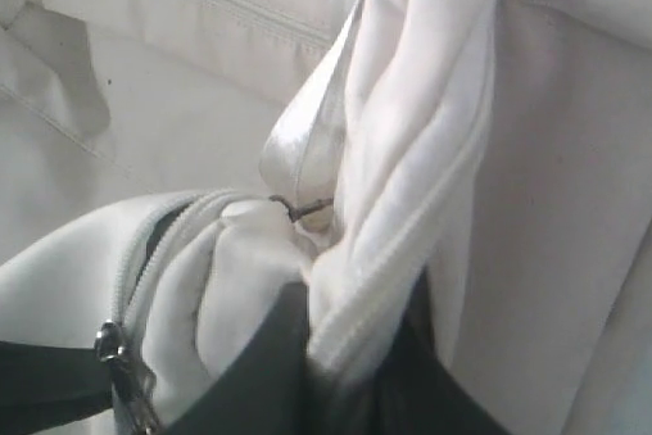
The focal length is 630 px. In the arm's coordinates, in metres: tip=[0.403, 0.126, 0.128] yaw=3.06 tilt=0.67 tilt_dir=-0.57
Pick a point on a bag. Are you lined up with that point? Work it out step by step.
Bag: at (516, 123)
Going straight down, the gripper lands at: (499, 258)
Gap right in the picture ≈ 0.004 m
Gap up in the picture ≈ 0.041 m
Picture right, in the arm's axes = (cos(yaw), sin(yaw)) = (cos(3.06), sin(3.06)) = (-0.997, 0.082)
Picture up, in the arm's axes = (-sin(yaw), cos(yaw)) = (-0.082, -0.997)
Move = gap right * picture right + gap up * picture up = 0.004 * (-0.997, 0.082) + 0.041 * (-0.082, -0.997) = (-0.007, -0.041) m
Target = tip + move = (0.403, 0.126) + (-0.007, -0.041) = (0.396, 0.085) m
Distance to move = sqrt((-0.007)^2 + (-0.041)^2) = 0.042 m
Lined up (within 0.02 m)? 0.042 >= 0.02, so no
